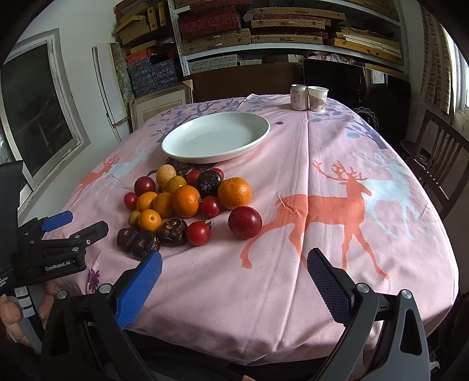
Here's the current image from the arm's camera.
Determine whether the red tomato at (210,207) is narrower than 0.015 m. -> no
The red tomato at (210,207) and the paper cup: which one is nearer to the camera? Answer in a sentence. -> I'd say the red tomato.
